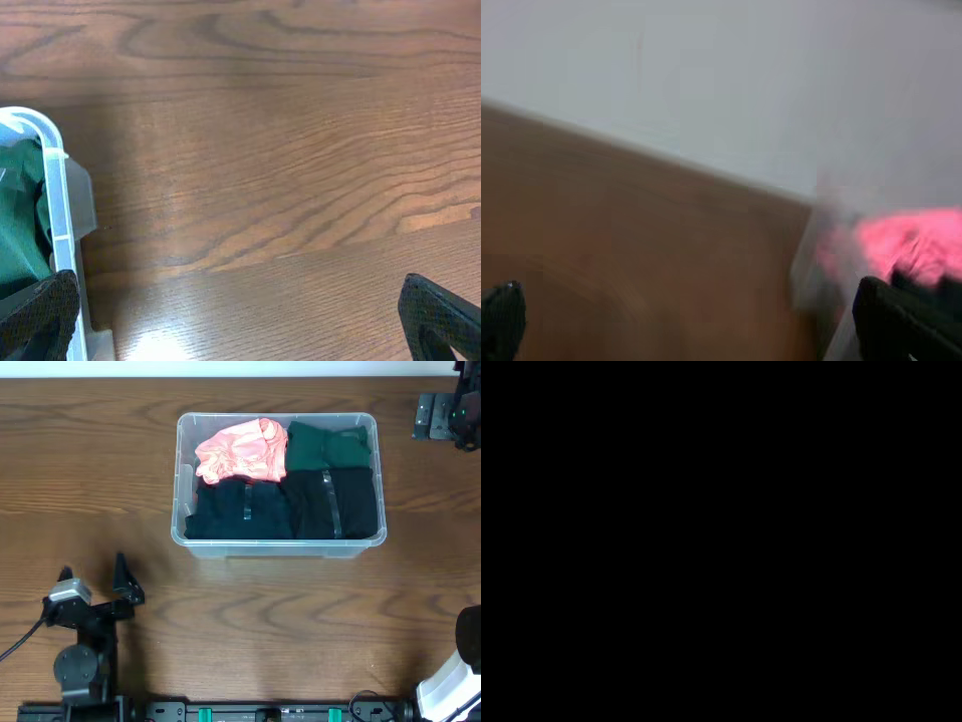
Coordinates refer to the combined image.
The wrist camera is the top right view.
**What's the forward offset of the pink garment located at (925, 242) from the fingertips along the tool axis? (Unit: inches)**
7.3 inches or so.

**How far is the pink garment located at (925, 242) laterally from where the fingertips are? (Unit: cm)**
Looks like 22.5 centimetres right.

